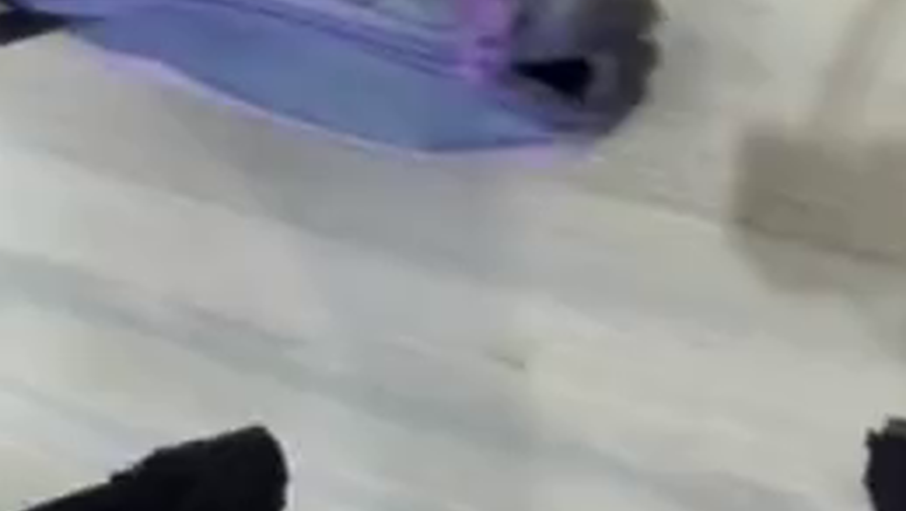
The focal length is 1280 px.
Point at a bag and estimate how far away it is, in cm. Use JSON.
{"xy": [418, 19], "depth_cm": 37.8}
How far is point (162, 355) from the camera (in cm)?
55.3
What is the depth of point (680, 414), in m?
0.490
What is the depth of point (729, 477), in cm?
49.2
